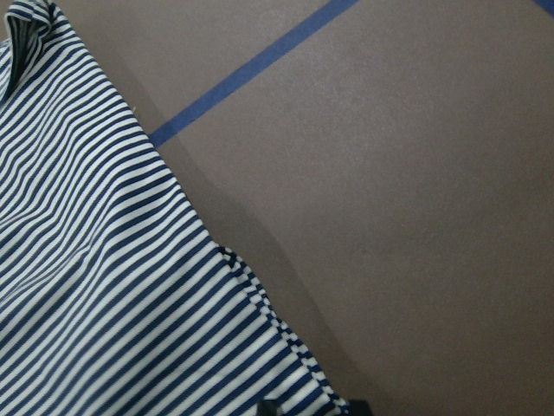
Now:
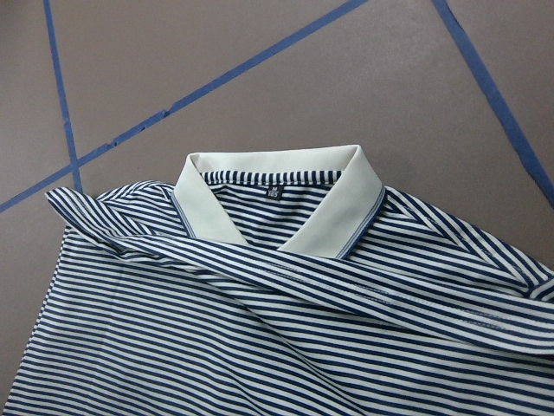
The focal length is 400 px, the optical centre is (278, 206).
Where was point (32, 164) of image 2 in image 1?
out of view
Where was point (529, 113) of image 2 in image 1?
out of view
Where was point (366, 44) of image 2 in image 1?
[393, 55]
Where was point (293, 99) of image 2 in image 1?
[278, 168]
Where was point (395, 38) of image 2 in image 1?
[444, 38]
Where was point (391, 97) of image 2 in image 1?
[470, 141]
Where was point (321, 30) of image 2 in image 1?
[304, 45]
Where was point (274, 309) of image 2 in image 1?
out of view
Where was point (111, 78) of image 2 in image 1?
out of view
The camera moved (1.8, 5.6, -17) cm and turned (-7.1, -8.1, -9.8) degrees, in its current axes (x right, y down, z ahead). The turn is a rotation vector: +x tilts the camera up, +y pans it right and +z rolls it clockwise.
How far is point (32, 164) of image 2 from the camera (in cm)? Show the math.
In image 1: out of view, so can't triangulate
Depth by eye ~ 46.8 cm
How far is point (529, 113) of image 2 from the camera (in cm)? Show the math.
In image 1: out of view, so can't triangulate
Depth by eye ~ 28.2 cm
